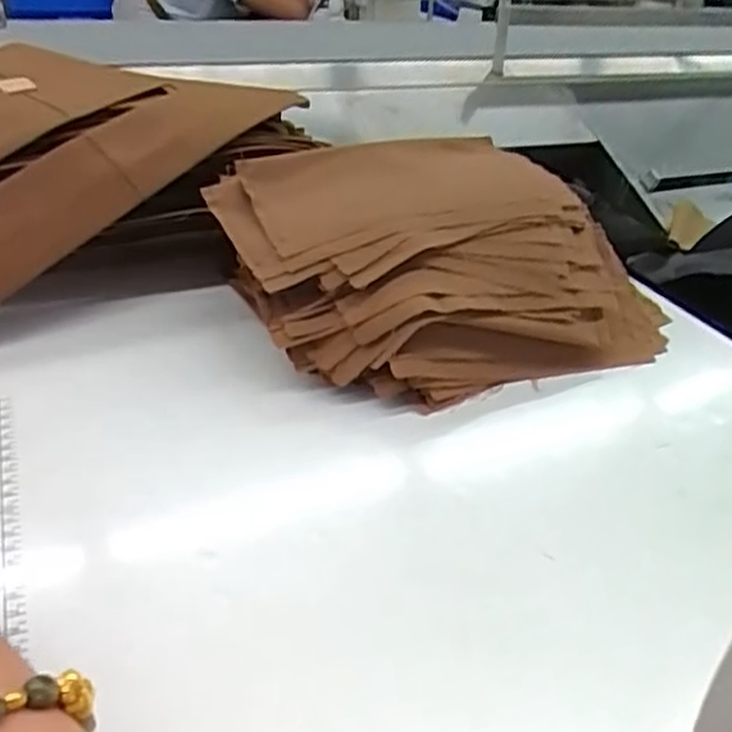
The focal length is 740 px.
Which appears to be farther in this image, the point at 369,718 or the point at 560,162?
the point at 560,162

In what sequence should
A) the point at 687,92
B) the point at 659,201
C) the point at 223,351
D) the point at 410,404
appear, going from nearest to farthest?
the point at 410,404 → the point at 223,351 → the point at 659,201 → the point at 687,92

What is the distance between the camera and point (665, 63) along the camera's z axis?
3.855 ft

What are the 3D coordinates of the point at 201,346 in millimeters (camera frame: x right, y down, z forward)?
(-111, -13, 500)

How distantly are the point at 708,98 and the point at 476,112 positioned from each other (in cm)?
49.7

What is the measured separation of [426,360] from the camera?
1.477ft

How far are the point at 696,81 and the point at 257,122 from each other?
3.049 ft

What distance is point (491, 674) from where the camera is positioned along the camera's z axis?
516mm

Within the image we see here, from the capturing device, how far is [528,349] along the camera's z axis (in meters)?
0.488

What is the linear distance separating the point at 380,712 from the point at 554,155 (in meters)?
0.792

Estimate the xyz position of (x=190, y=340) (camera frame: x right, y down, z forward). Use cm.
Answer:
(-11.9, -1.7, 50.5)

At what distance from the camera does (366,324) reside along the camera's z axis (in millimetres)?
451

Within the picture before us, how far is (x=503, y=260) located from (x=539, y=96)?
2.254ft

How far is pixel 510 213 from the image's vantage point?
506 millimetres

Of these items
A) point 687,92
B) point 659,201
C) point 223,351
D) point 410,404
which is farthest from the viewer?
point 687,92

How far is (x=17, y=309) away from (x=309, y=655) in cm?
32.0

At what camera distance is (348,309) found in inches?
17.98

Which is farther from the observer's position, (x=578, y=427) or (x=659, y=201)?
(x=659, y=201)

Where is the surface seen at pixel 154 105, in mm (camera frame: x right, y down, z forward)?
(-156, -192, 554)

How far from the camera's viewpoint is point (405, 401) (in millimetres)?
452

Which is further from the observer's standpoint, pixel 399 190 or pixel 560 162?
pixel 560 162

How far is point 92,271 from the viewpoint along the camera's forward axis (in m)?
0.574

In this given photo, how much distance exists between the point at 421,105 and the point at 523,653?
0.768 meters
